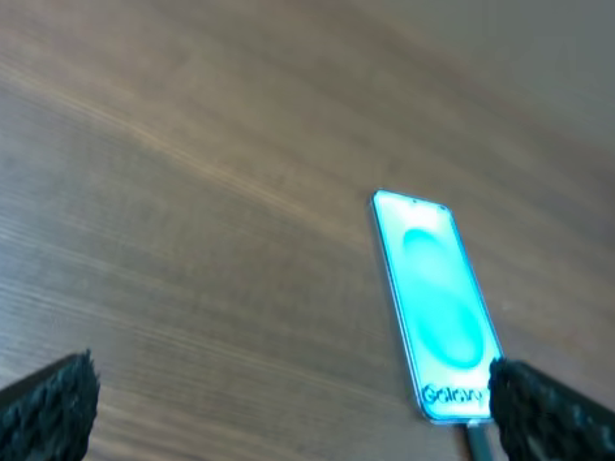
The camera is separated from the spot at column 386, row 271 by 25.6 cm.
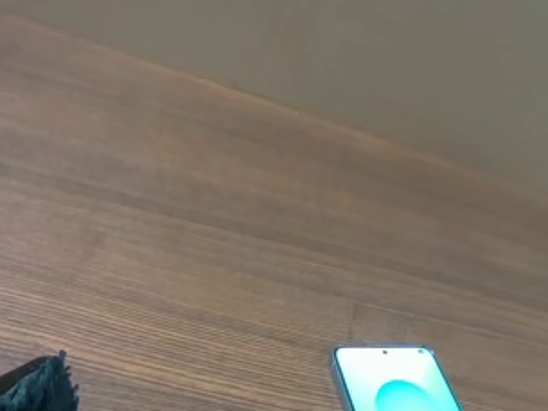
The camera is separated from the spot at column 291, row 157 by 52.7 cm.
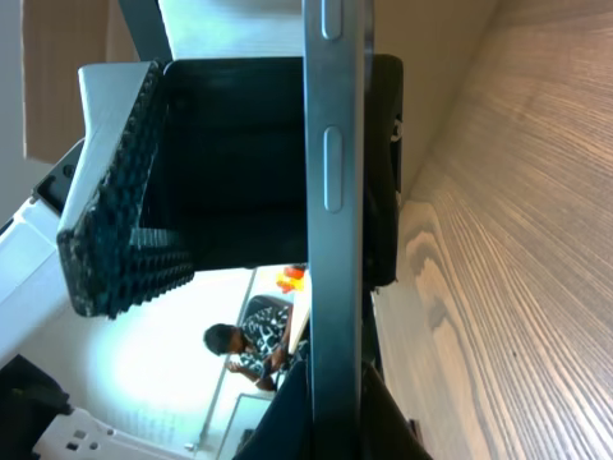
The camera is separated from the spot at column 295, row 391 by 7.6 cm.
